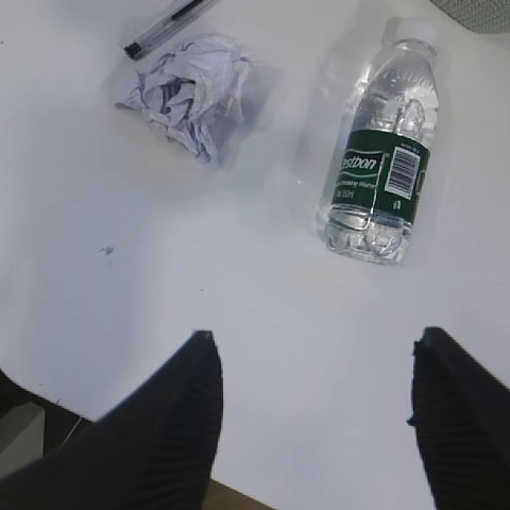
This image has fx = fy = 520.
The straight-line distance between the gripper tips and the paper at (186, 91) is 24.0 cm.
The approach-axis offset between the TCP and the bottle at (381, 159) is 23.5 cm.
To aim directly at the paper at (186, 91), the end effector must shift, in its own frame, up.
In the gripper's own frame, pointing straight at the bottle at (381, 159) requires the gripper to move down.
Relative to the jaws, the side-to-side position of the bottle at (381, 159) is 4.9 cm to the right.
